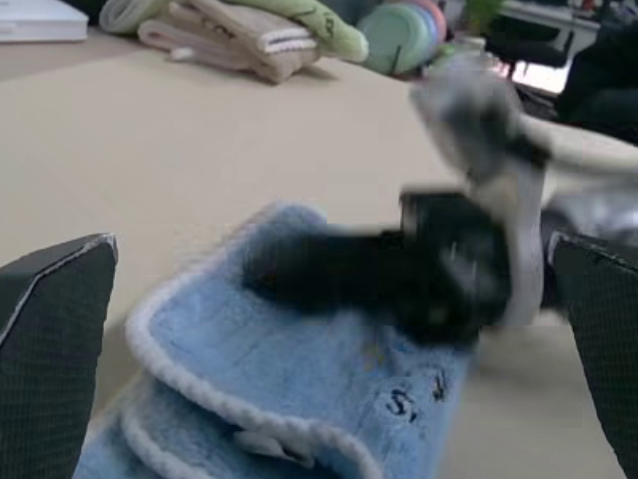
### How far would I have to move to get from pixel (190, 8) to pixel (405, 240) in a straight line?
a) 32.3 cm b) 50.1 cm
b)

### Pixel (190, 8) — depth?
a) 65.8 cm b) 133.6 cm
a)

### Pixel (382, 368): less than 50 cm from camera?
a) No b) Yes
b)

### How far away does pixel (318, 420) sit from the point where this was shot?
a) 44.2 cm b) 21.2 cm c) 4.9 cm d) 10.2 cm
b)

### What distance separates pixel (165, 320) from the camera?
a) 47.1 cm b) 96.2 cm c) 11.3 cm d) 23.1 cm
d)

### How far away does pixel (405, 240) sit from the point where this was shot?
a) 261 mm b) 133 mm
a)

